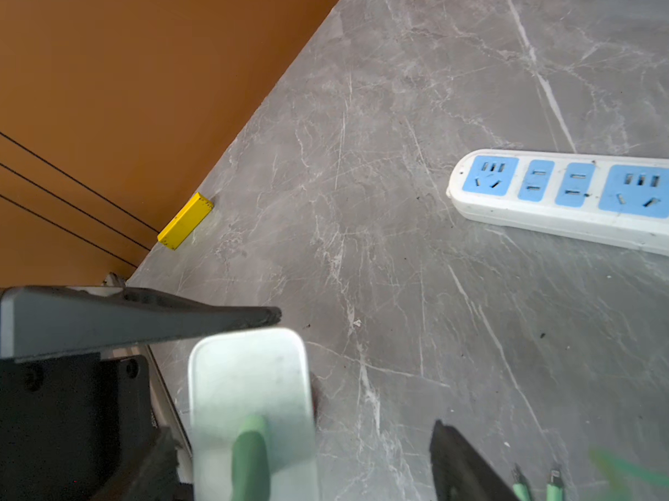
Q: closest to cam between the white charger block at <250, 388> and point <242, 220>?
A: The white charger block at <250, 388>.
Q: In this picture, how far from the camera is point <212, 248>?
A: 50.5cm.
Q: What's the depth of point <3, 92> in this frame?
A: 44.1cm.
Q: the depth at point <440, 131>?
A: 38.8cm.
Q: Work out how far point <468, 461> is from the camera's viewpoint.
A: 8.3cm.
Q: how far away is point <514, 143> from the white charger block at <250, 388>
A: 32.6cm.
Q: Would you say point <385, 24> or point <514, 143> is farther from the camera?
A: Point <385, 24>.
